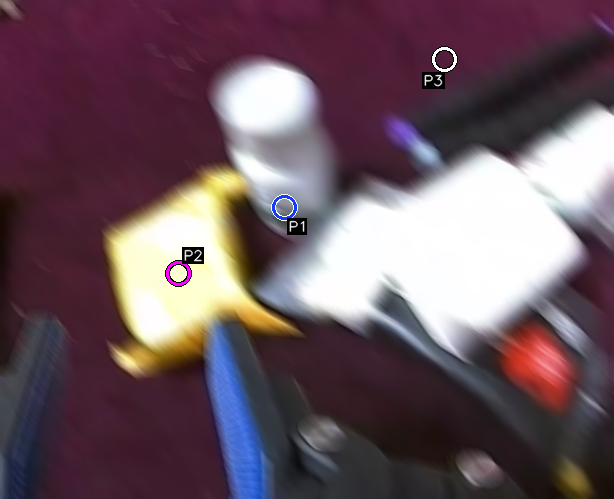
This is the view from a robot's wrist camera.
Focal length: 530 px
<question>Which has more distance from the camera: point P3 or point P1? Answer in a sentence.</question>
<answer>Looking at point P1 and point P3, the one further back is point P3.</answer>
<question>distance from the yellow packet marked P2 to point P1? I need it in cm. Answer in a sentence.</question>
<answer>The vector from the yellow packet marked P2 to point P1 has a length of 4.9 centimeters.</answer>
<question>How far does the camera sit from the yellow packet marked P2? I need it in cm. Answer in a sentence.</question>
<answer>In camera coordinates, the yellow packet marked P2 has a depth of 20.4 centimeters.</answer>
